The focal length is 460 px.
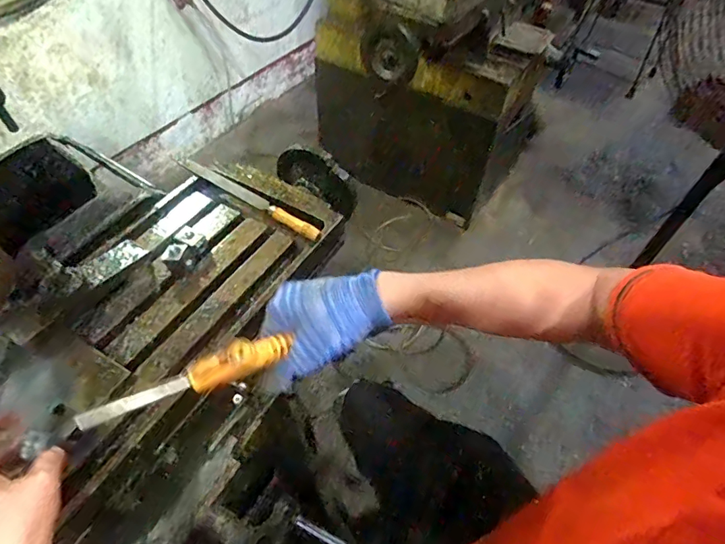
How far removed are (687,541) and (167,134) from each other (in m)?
2.19

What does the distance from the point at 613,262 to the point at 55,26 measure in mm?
1985

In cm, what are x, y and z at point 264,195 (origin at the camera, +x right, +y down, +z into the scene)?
(-14.4, -11.2, 68.0)

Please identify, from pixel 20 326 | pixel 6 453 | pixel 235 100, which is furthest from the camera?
pixel 235 100

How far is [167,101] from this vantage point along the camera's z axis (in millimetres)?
1936

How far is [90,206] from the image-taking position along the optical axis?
24.35 inches

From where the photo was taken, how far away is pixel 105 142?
1.80 metres

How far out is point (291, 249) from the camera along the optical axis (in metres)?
0.63

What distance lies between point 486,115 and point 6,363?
151.0 centimetres

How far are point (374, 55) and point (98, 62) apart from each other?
3.359 feet

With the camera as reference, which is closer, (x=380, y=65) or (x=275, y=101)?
(x=380, y=65)

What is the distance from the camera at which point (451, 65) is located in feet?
4.58

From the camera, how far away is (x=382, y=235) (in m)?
1.99

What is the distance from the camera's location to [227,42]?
206.9 cm

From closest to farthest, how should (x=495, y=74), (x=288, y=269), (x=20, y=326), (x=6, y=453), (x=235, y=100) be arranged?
(x=6, y=453) < (x=20, y=326) < (x=288, y=269) < (x=495, y=74) < (x=235, y=100)

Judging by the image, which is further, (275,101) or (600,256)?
(275,101)

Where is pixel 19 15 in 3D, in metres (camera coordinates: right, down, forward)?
(-0.994, -0.743, 1.345)

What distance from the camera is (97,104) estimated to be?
5.463 feet

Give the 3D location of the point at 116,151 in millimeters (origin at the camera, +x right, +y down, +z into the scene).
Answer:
(-981, -480, 1847)

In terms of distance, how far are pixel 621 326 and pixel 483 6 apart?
1.16 m

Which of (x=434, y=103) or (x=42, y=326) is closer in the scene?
(x=42, y=326)

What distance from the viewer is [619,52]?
67.18 inches

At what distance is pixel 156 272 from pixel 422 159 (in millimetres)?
1376
